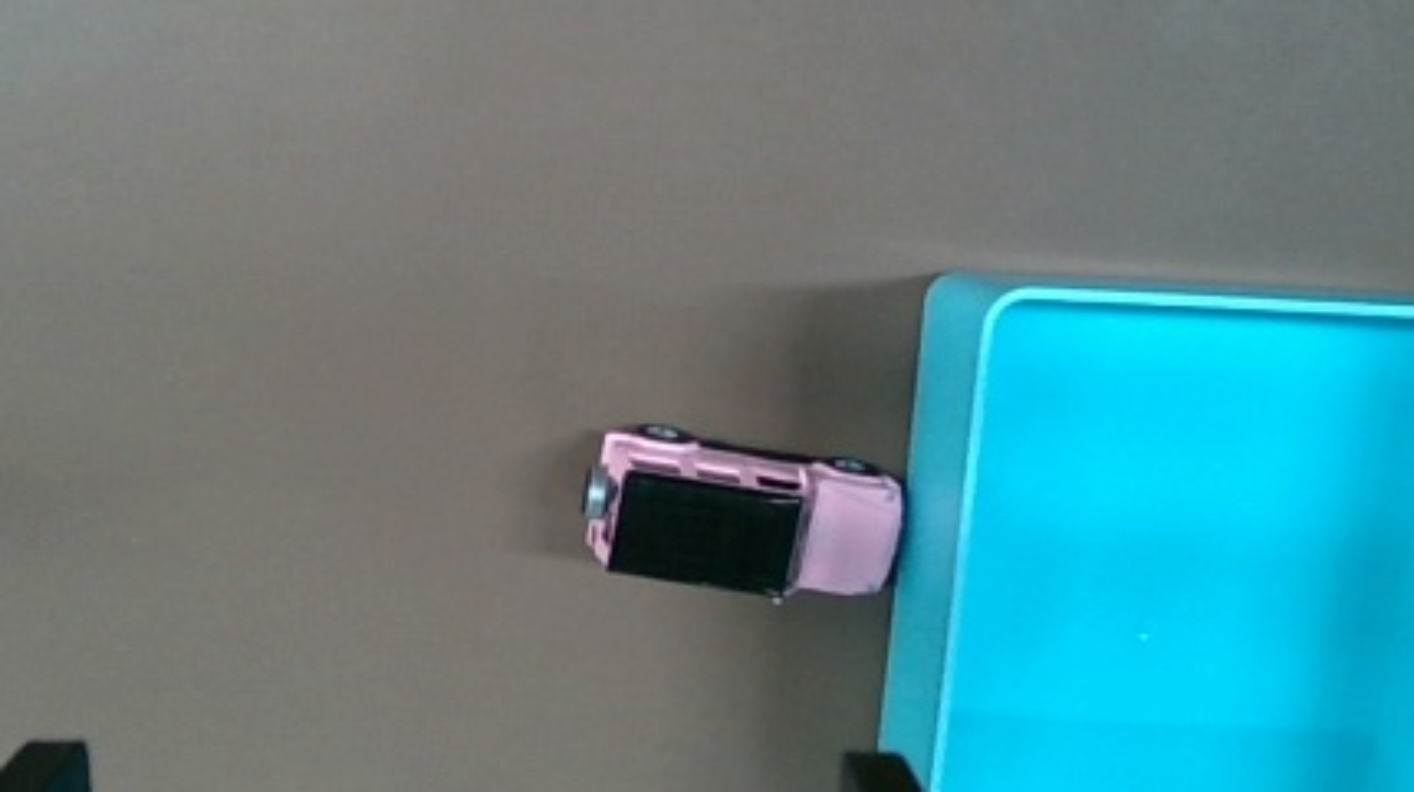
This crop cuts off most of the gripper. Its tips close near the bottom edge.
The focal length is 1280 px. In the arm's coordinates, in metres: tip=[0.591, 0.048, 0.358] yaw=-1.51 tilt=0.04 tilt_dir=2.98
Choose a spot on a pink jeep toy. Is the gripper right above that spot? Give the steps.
Pink jeep toy: pixel (688, 511)
Spot straight below the gripper: (532, 317)
Gap right in the image ~ 0.060 m
Gap up in the image ~ -0.071 m
Image right, in the arm's axes = (cos(yaw), sin(yaw)) = (cos(-1.51), sin(-1.51)) = (0.061, -0.998)
Image up, in the arm's axes = (-sin(yaw), cos(yaw)) = (0.998, 0.061)
Move = gap right * image right + gap up * image up = 0.060 * (0.061, -0.998) + (-0.071) * (0.998, 0.061) = (-0.067, -0.064) m
Goal = tip + move = (0.591, 0.048) + (-0.067, -0.064) = (0.524, -0.016) m
Length of the move = sqrt((-0.067)**2 + (-0.064)**2) = 0.093 m
Lined up (within 0.02 m)? 0.093 >= 0.02, so no
